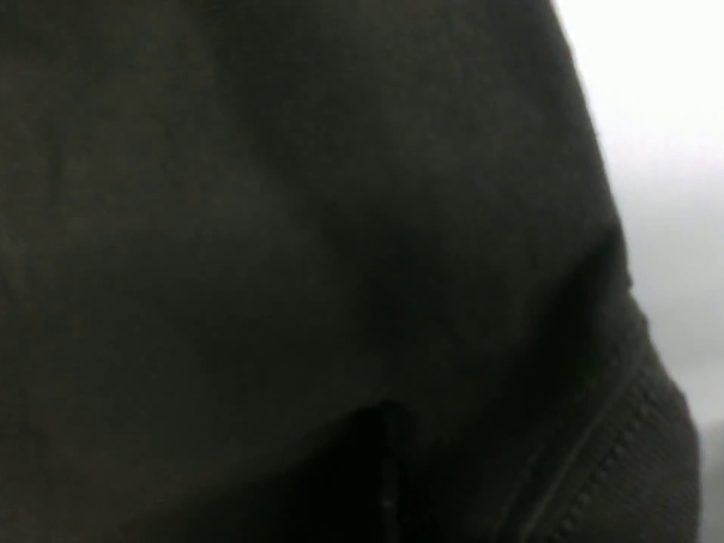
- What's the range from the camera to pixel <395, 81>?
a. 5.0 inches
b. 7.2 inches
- a
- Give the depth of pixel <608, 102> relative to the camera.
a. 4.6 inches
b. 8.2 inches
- a
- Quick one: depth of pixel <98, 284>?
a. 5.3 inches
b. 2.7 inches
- a
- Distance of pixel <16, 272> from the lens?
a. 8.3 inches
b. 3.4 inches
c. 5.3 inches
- c
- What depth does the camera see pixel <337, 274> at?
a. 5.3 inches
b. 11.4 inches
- a
